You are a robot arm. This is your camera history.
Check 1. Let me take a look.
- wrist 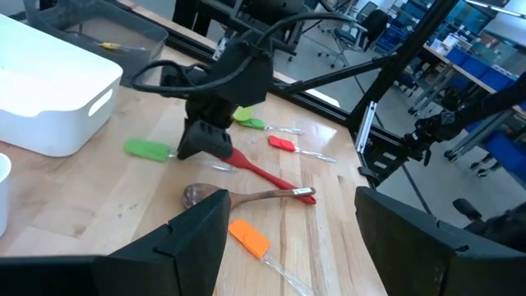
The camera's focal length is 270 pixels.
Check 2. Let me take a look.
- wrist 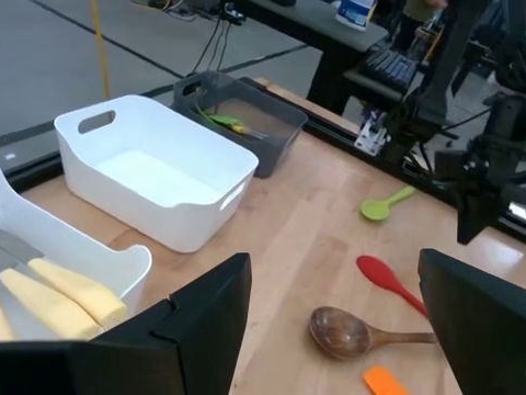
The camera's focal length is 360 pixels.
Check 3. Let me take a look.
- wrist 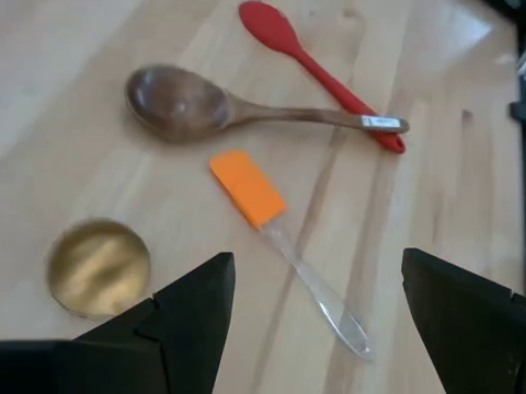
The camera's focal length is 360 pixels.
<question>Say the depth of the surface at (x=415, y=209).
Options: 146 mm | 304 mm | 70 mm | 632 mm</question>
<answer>304 mm</answer>
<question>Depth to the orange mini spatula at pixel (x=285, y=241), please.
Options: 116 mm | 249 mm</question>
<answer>249 mm</answer>
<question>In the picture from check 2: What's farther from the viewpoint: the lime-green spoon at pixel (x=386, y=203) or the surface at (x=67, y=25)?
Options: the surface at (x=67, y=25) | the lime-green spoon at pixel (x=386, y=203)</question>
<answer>the surface at (x=67, y=25)</answer>
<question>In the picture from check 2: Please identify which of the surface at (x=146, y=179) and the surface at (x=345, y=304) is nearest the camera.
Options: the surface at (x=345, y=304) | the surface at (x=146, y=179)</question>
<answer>the surface at (x=345, y=304)</answer>
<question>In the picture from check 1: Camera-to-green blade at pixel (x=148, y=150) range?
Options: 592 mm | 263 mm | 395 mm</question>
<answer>395 mm</answer>
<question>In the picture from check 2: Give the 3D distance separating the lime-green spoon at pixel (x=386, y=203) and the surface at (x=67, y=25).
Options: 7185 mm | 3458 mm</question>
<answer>3458 mm</answer>
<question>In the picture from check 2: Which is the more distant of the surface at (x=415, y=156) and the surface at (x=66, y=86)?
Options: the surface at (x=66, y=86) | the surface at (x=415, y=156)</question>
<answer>the surface at (x=66, y=86)</answer>
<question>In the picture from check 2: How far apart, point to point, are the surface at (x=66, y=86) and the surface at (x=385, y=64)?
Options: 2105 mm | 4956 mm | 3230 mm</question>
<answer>2105 mm</answer>
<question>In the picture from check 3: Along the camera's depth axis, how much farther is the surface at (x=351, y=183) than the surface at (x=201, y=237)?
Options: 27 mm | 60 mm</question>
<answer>60 mm</answer>
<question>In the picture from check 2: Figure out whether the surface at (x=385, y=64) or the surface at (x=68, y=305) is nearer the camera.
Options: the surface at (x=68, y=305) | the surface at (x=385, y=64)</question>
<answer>the surface at (x=68, y=305)</answer>
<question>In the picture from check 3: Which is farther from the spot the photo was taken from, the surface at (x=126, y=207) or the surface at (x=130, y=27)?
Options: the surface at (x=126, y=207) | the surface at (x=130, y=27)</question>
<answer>the surface at (x=130, y=27)</answer>
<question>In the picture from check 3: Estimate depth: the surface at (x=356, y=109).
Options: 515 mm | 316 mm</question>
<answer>316 mm</answer>
